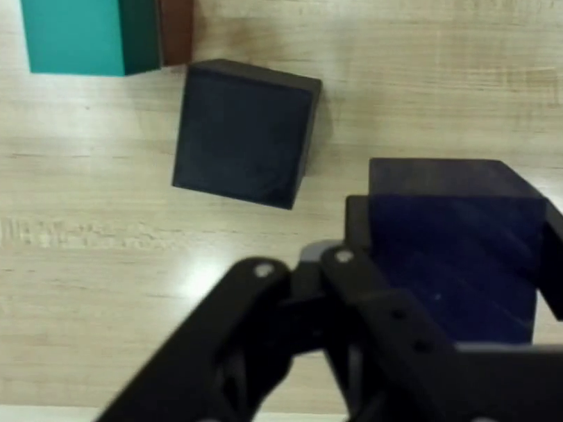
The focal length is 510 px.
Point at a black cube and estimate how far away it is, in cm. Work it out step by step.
Location: (243, 137)
Edge pixels: (180, 119), (309, 145)
Size in the image = √((309 - 180)² + (145 - 119)²) = 132 px
True size ≈ 6.6 cm
Depth = focal length · true size / size in the image = 510 · 6.6 / 132 = 25.5 cm
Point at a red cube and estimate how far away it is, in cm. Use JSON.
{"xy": [177, 19], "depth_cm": 29.3}
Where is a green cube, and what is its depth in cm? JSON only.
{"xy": [73, 23], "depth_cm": 22.6}
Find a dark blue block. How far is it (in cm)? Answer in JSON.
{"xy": [454, 268], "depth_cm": 14.8}
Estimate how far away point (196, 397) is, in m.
0.080
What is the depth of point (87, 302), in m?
0.371
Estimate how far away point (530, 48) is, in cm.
32.0
